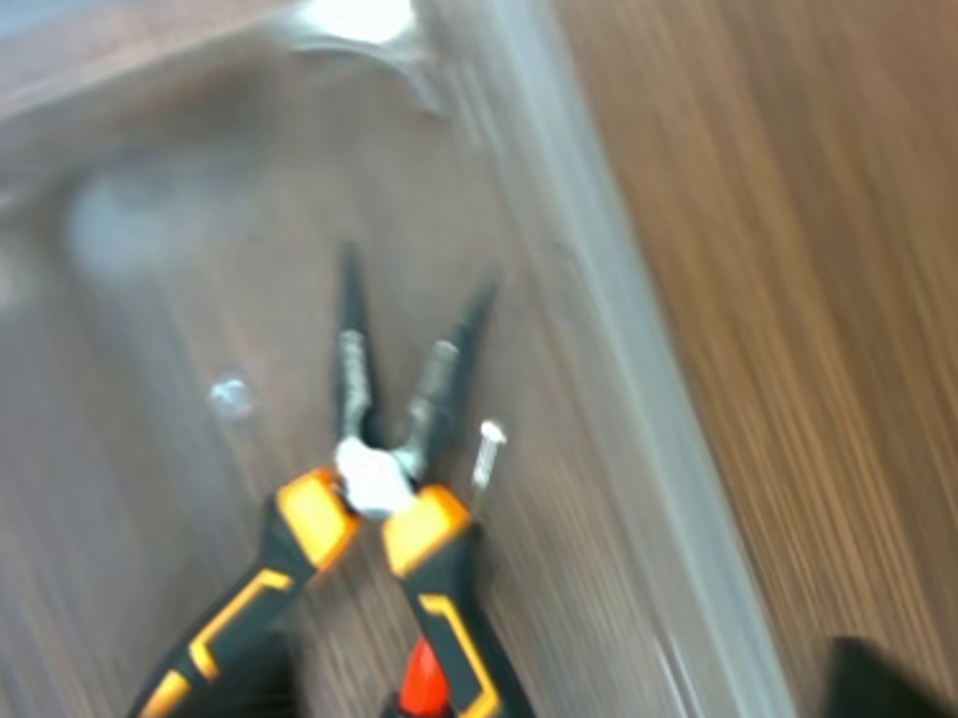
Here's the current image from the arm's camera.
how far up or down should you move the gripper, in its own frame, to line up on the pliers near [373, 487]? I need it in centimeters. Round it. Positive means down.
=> 3
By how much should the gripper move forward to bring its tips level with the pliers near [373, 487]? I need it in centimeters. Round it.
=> 9
